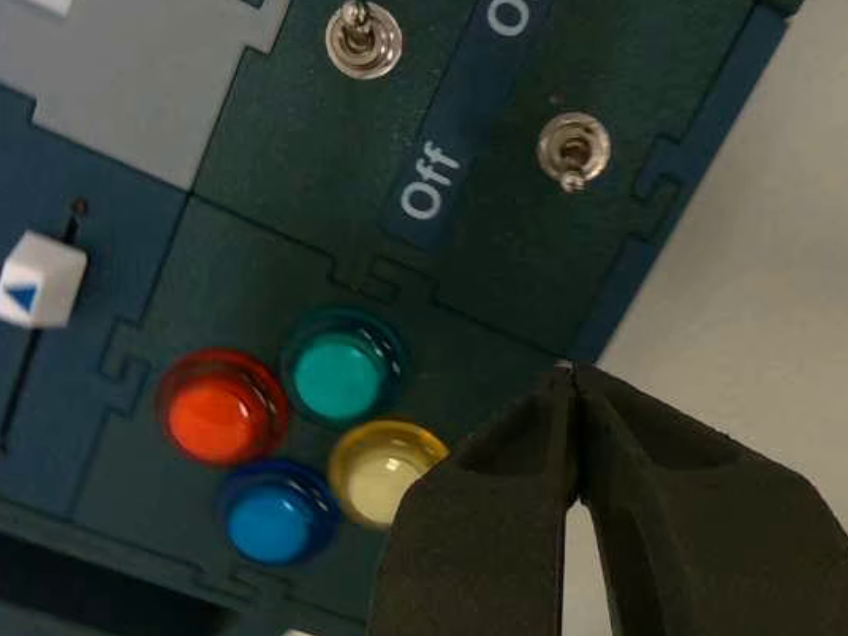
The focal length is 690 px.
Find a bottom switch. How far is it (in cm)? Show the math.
Location: (573, 149)
Endpoints: (547, 175), (601, 121)
Size in the image = √((601 - 547)² + (175 - 121)²) = 76 px
True size ≈ 1.8 cm
Depth = focal length × true size / size in the image = 690 × 1.8 / 76 = 16.3 cm
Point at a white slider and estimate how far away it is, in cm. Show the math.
Location: (38, 282)
Endpoints: (25, 326), (54, 239)
Size in the image = √((54 - 25)² + (326 - 239)²) = 92 px
True size ≈ 2.1 cm
Depth = focal length × true size / size in the image = 690 × 2.1 / 92 = 15.8 cm
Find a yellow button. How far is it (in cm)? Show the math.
Location: (380, 465)
Endpoints: (342, 509), (414, 422)
Size in the image = √((414 - 342)² + (509 - 422)²) = 113 px
True size ≈ 3.1 cm
Depth = focal length × true size / size in the image = 690 × 3.1 / 113 = 18.9 cm
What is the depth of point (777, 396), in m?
0.285
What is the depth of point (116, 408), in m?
0.176
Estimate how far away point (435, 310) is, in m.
0.174
